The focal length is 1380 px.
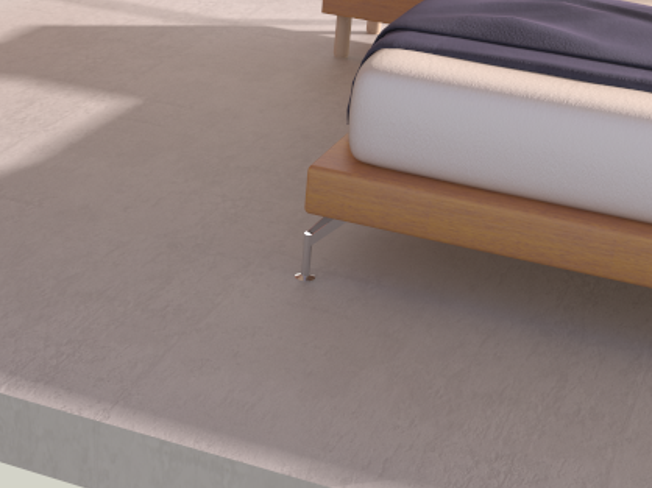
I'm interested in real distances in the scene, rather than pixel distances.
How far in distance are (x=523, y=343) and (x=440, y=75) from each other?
0.67m

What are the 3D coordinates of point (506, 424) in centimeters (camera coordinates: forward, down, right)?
(297, 39, 38)

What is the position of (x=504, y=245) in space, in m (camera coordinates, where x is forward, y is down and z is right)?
(3.31, 0.00, 0.42)

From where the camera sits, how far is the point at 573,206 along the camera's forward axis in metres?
3.29

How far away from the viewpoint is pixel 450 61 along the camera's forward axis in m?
3.42

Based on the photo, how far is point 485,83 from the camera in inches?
129

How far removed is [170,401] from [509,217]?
0.93 meters

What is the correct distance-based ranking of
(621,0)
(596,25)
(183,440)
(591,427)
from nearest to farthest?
1. (183,440)
2. (591,427)
3. (596,25)
4. (621,0)

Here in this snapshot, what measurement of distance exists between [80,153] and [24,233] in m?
0.63

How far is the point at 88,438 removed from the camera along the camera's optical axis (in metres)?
2.86

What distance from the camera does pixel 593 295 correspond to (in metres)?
3.60

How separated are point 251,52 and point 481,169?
2.23 metres

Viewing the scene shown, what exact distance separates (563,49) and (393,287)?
73cm

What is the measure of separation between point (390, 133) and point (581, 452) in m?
0.92

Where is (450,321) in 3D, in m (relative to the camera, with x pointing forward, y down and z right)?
(3.39, 0.19, 0.30)

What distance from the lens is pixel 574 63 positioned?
11.3 feet

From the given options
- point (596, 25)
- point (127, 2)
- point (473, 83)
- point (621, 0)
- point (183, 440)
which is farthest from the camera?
point (127, 2)

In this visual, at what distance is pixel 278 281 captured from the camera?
351 centimetres

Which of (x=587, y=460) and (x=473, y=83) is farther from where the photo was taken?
(x=473, y=83)

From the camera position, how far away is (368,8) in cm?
522

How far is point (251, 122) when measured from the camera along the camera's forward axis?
4617 millimetres

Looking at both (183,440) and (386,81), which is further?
(386,81)

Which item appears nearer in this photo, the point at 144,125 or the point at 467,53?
the point at 467,53
